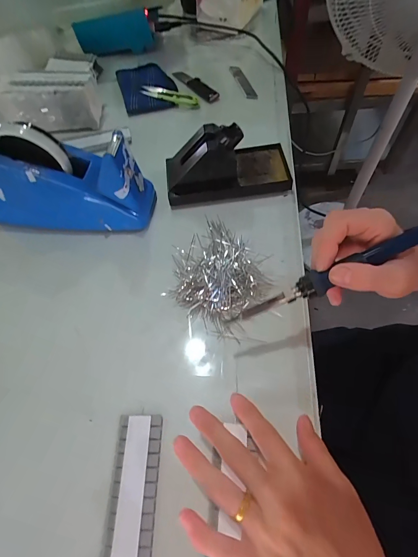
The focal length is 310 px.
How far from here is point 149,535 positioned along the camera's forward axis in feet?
0.797

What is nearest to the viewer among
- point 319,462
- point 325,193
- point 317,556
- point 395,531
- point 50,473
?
point 317,556

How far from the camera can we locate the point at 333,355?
0.443 meters

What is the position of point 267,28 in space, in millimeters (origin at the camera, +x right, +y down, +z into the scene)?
(112, -481, 599)

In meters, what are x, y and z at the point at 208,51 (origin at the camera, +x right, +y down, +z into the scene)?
(-0.001, -0.436, 0.600)

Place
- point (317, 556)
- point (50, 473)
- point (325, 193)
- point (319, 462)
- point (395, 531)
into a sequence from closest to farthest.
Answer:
point (317, 556), point (319, 462), point (395, 531), point (50, 473), point (325, 193)

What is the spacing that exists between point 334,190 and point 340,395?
4.022 ft

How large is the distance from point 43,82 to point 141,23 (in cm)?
22.1

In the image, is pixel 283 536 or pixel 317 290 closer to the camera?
pixel 283 536

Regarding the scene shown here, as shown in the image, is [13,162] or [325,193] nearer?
[13,162]

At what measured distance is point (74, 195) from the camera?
356mm

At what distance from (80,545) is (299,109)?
49.27 inches

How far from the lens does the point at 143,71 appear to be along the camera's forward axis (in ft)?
1.772

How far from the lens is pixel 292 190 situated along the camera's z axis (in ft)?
1.340

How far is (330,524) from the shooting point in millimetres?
198

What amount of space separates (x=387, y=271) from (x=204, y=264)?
18.1 cm

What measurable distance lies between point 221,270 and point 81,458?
284 millimetres

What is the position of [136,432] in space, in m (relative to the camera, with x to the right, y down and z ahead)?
(-0.065, 0.138, 0.279)

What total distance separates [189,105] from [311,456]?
503mm

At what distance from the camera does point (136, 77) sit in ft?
1.750

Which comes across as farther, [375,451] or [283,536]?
[375,451]

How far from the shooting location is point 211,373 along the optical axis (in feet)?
1.006

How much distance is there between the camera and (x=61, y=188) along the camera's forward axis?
35.0 centimetres
